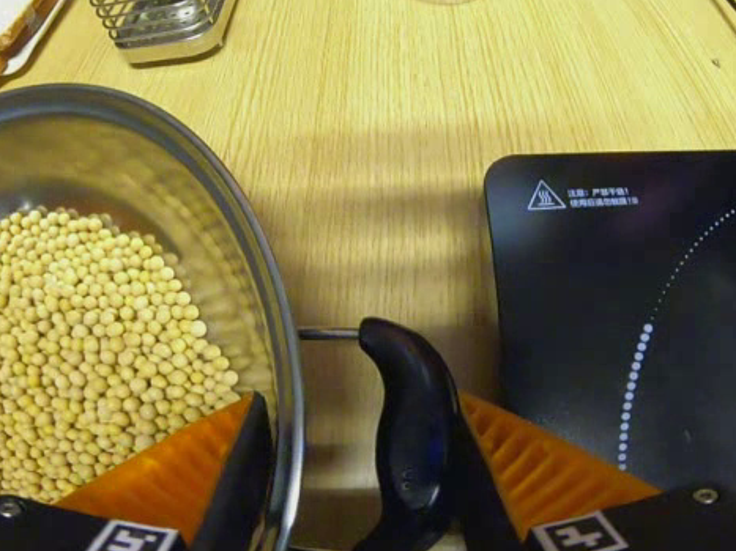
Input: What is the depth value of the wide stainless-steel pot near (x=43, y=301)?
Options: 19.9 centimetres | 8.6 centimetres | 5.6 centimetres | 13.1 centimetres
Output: 19.9 centimetres
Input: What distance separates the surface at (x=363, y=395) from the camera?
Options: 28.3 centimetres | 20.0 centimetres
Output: 20.0 centimetres
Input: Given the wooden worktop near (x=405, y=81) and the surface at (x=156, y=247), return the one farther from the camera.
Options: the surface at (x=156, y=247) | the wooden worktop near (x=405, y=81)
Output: the wooden worktop near (x=405, y=81)
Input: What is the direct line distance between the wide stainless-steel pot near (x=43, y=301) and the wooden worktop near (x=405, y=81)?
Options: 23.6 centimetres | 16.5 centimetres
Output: 23.6 centimetres
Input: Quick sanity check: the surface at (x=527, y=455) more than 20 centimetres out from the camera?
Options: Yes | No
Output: No
